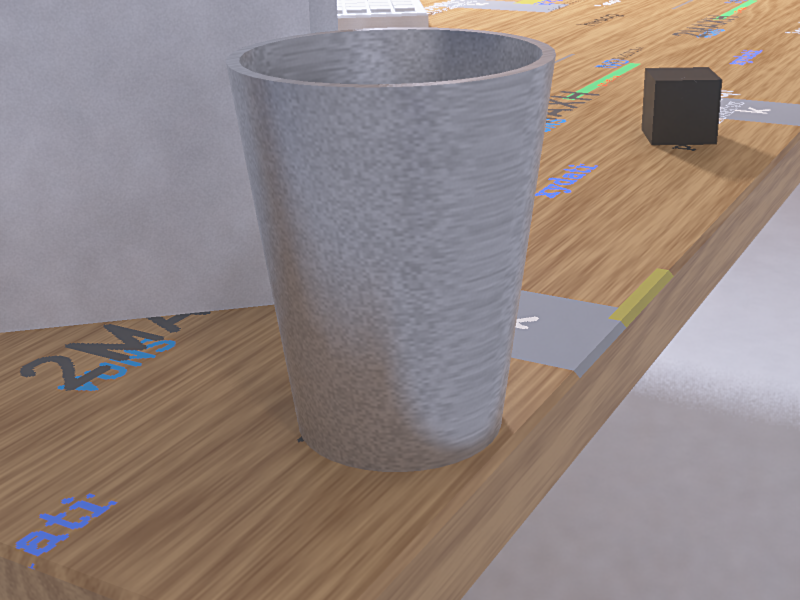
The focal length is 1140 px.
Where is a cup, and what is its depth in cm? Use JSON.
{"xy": [395, 228], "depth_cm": 24.6}
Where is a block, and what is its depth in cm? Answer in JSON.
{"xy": [681, 106], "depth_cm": 54.9}
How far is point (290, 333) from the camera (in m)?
0.275
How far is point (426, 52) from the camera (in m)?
0.299
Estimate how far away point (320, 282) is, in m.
0.257
